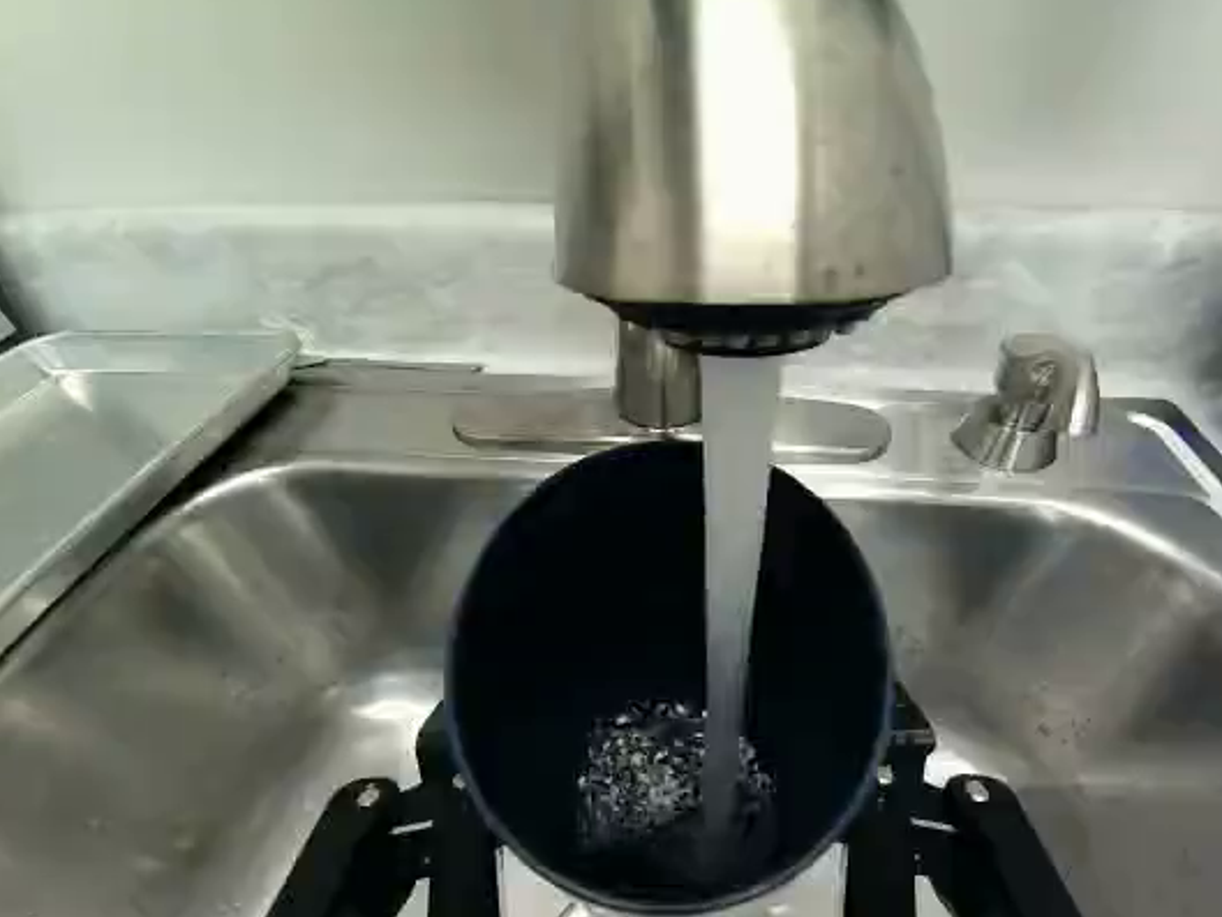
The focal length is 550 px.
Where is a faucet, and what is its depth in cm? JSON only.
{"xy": [982, 435], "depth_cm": 30.0}
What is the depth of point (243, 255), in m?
0.366
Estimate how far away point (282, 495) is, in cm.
32.4
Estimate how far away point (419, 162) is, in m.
0.342
